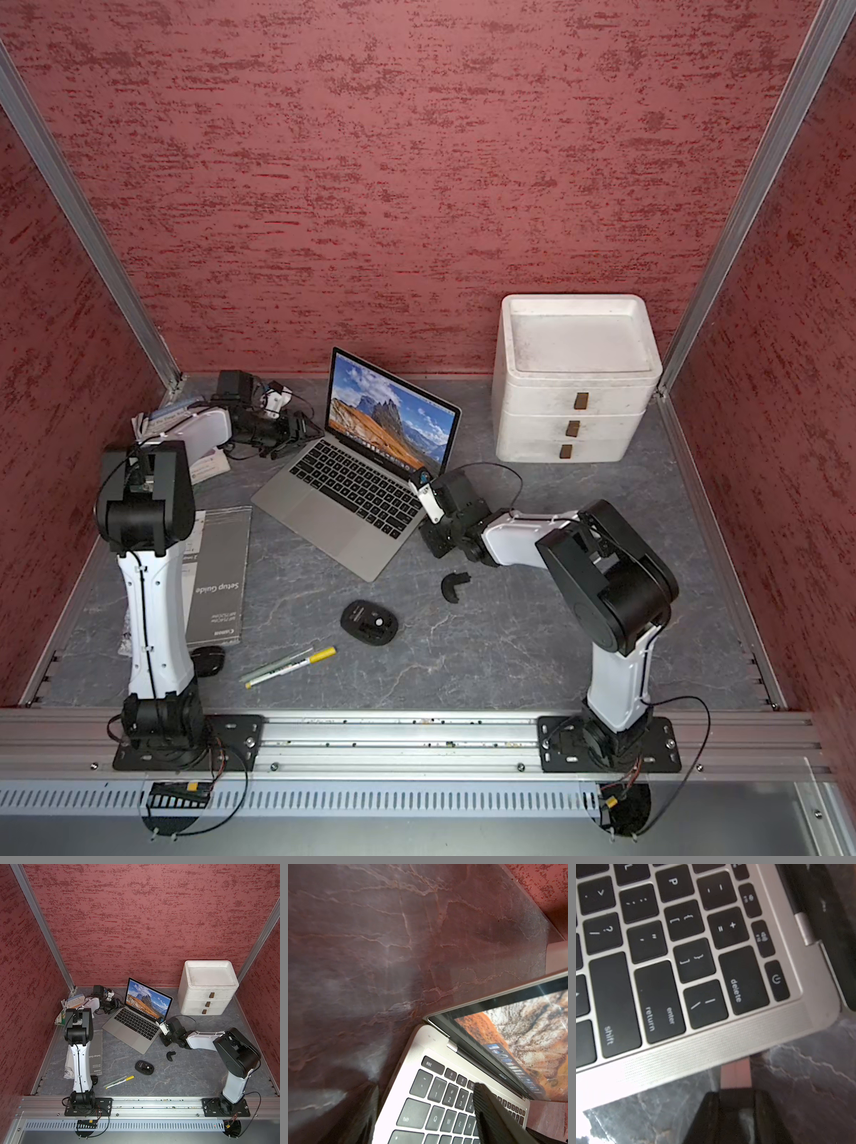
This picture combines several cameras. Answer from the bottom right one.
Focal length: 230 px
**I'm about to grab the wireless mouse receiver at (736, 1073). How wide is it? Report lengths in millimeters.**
12mm

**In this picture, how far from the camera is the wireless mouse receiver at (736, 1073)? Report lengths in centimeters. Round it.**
9cm

